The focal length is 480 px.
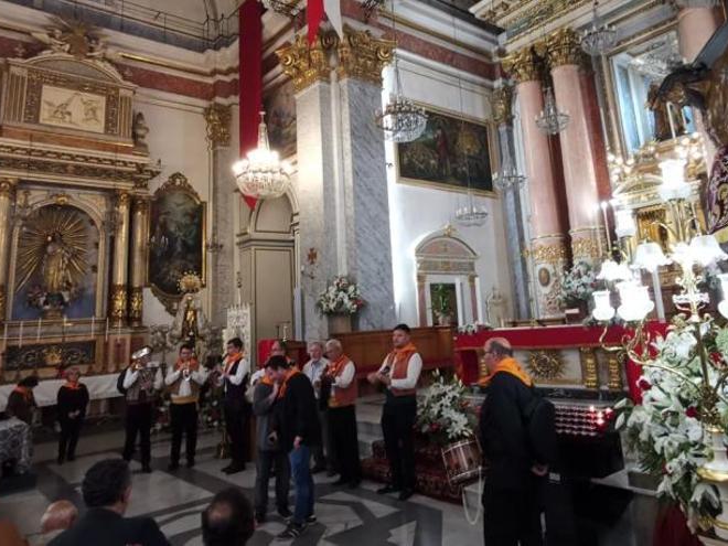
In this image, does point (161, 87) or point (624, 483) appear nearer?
point (624, 483)

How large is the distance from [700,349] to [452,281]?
9.63m

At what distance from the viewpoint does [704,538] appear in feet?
5.93

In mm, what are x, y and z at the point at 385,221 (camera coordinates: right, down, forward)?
(480, -1091, 10060)

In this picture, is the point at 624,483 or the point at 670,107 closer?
the point at 624,483

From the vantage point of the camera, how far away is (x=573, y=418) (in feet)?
11.3

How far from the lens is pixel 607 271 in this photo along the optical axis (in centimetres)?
306

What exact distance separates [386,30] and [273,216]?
18.3 ft

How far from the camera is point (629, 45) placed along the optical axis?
34.2 feet

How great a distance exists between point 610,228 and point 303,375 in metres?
8.68

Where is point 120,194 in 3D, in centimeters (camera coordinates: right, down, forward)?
(-574, -187, 1195)

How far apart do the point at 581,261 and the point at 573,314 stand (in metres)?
2.48

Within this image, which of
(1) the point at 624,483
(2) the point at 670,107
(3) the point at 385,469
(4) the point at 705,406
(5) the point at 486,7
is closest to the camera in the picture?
(4) the point at 705,406

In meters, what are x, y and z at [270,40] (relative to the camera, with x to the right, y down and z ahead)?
(-2.30, -5.86, 12.28)

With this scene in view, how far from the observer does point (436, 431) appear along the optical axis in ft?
15.7

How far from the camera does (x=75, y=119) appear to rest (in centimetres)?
1163

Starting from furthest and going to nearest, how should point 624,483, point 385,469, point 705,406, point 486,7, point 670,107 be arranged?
point 486,7 > point 670,107 > point 385,469 > point 624,483 > point 705,406

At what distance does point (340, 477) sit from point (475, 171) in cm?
931

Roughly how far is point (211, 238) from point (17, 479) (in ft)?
25.5

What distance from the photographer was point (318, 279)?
32.1 ft

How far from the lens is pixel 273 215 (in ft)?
44.1

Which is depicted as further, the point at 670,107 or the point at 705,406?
the point at 670,107

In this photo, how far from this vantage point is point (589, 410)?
11.5ft
